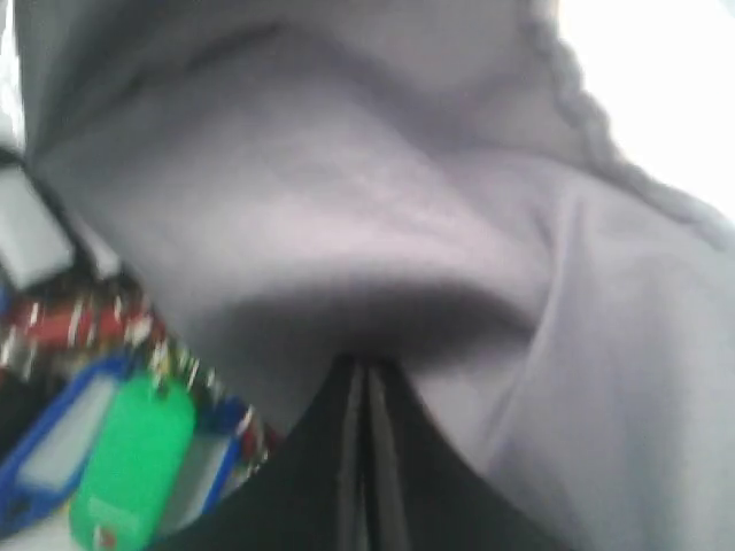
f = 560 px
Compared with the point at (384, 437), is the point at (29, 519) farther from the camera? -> yes
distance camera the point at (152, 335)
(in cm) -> 16.2 cm
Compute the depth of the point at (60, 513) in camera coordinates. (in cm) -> 14.7 cm
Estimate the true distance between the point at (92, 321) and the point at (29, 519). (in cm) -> 5.1 cm
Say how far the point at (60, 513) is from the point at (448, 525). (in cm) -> 12.6 cm
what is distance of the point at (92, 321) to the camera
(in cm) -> 15.8 cm
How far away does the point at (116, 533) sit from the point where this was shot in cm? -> 14.7 cm
